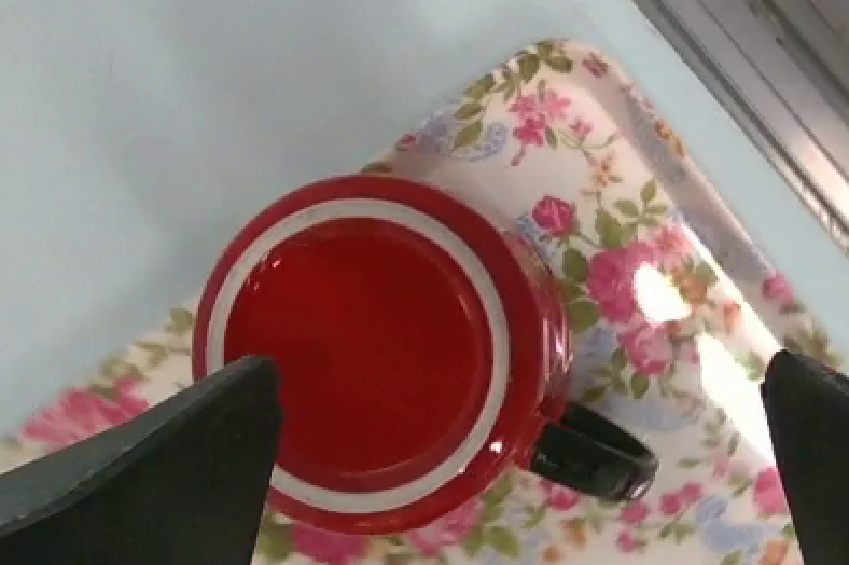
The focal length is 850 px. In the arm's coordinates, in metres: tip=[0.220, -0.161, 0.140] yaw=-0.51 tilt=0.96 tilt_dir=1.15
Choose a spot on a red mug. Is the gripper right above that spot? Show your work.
Red mug: pixel (410, 322)
Where the gripper would land: (542, 363)
Gap right in the picture: about -0.028 m
Gap up in the picture: about 0.009 m
Picture right, in the arm's axes = (cos(yaw), sin(yaw)) = (cos(-0.51), sin(-0.51)) = (0.873, -0.488)
Picture up, in the arm's axes = (-sin(yaw), cos(yaw)) = (0.488, 0.873)
Move = gap right * picture right + gap up * picture up = -0.028 * (0.873, -0.488) + 0.009 * (0.488, 0.873) = (-0.020, 0.022) m
Goal = tip + move = (0.220, -0.161) + (-0.020, 0.022) = (0.200, -0.139) m
Distance to move = sqrt((-0.020)^2 + 0.022^2) = 0.030 m
Lined up (within 0.02 m)? 0.030 >= 0.02, so no
